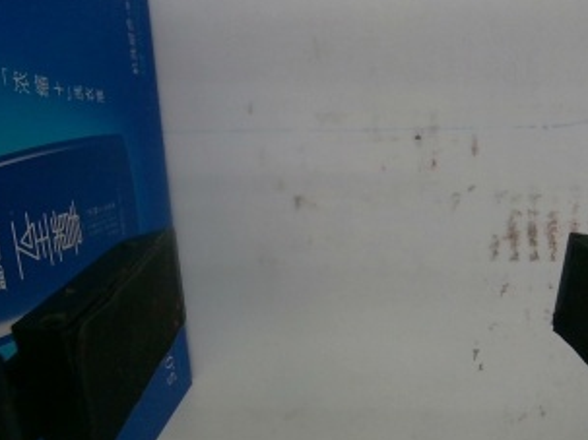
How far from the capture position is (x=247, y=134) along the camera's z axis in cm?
24.1

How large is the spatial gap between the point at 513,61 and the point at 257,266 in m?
0.184

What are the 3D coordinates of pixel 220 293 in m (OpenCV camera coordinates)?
(-0.045, 0.045, 0.264)

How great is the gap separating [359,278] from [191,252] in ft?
0.338

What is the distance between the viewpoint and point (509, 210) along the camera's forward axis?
232mm

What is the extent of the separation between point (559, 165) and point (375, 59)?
119 mm

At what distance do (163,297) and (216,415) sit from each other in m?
0.224

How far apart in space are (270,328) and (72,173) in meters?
0.149

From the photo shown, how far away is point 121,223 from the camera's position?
0.197 meters

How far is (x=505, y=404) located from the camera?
0.845 ft

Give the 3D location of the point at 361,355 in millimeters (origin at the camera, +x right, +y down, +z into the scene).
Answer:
(43, 85, 262)

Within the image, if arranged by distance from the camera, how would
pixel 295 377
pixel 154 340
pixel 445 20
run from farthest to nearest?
pixel 295 377
pixel 445 20
pixel 154 340

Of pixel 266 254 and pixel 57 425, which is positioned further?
pixel 266 254

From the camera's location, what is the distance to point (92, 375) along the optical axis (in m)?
0.066

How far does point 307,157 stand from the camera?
0.240 metres

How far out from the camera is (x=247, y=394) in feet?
0.907

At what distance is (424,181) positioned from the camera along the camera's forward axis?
0.235 meters

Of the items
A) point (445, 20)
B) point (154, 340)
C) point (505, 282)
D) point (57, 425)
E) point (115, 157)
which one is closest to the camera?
point (57, 425)

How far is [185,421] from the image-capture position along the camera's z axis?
0.286 metres

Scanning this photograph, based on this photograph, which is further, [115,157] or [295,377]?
[295,377]

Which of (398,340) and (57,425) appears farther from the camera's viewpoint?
(398,340)

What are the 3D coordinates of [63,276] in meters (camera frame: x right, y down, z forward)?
(-0.082, 0.020, 0.156)

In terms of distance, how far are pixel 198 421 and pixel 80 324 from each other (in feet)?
0.832
